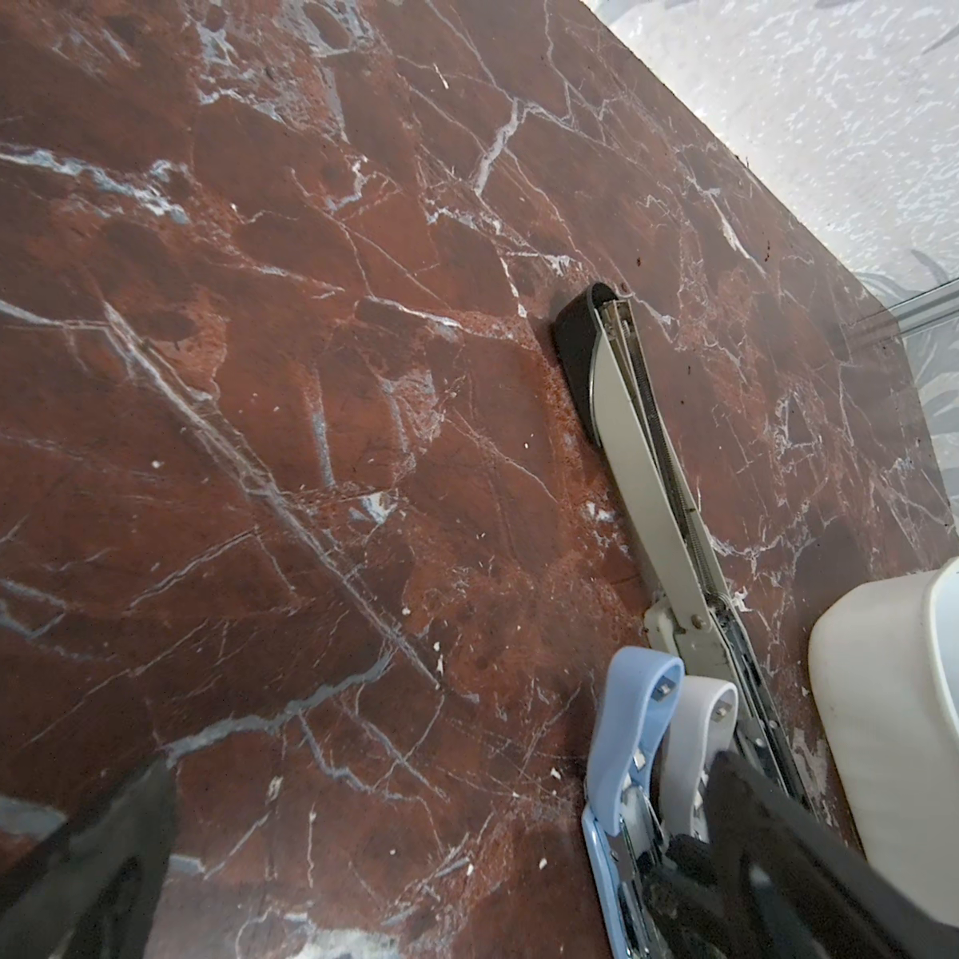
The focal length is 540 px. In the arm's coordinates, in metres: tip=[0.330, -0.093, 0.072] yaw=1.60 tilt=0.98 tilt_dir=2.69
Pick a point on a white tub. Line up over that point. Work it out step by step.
White tub: pixel (929, 710)
Spot straight below the gripper: (297, 759)
Offset right in the image ≈ 0.292 m
Offset up in the image ≈ 0.005 m
Image right, in the arm's axes = (cos(yaw), sin(yaw)) = (cos(1.60), sin(1.60)) = (-0.029, 1.000)
Image up, in the arm's axes = (-sin(yaw), cos(yaw)) = (-1.000, -0.029)
Move = offset right × image right + offset up × image up = 0.292 × (-0.029, 1.000) + 0.005 × (-1.000, -0.029) = (-0.013, 0.292) m
New position = tip + move = (0.330, -0.093) + (-0.013, 0.292) = (0.317, 0.199) m
Length of the move = √((-0.013)² + 0.292²) = 0.292 m
Already lined up (within 0.02 m)? 0.292 ≥ 0.02, so no
